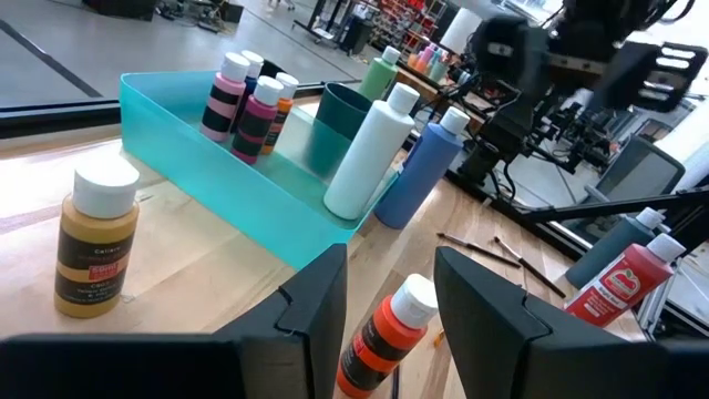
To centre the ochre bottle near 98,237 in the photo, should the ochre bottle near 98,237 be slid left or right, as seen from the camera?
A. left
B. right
B
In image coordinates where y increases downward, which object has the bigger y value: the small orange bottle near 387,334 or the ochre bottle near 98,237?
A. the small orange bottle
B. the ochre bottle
A
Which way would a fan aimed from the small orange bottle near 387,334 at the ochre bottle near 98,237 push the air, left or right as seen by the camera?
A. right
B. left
B
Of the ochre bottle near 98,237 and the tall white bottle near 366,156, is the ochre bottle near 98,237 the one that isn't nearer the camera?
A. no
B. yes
A
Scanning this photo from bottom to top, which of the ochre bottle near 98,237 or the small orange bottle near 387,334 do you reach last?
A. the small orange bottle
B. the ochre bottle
B
